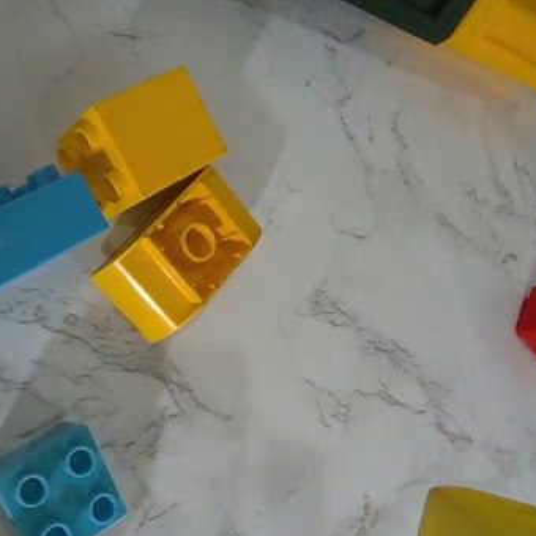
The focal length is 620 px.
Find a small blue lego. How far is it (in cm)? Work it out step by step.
Position in the image: (52, 487)
Edges: (9, 519), (104, 466)
Span in pixels = sqrt((104 - 9)^2 + (519 - 466)^2) = 109 px
Actual span: about 3.1 cm
Distance from the camera = focal length * actual span / span in pixels = 620 * 3.1 / 109 = 17.6 cm
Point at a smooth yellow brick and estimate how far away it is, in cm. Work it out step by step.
Position in the image: (150, 136)
Edges: (112, 97), (162, 190)
Span in pixels = sqrt((162 - 112)^2 + (190 - 97)^2) = 106 px
Actual span: about 3.1 cm
Distance from the camera = focal length * actual span / span in pixels = 620 * 3.1 / 106 = 18.1 cm
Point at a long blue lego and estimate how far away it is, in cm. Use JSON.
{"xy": [18, 227], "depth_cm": 16.8}
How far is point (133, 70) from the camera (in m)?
0.226
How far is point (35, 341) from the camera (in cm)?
19.9
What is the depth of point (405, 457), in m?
0.285
